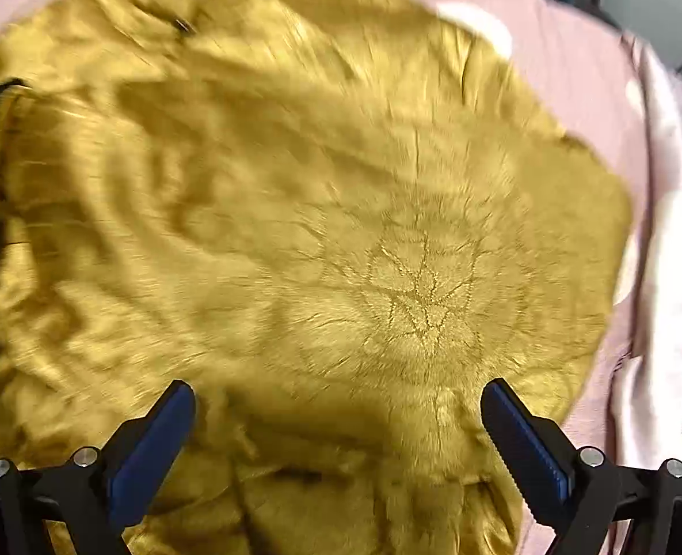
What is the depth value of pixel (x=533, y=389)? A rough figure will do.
0.13 meters
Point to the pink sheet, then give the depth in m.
(x=566, y=56), 0.23 meters
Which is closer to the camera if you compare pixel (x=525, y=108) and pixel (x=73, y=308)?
pixel (x=73, y=308)
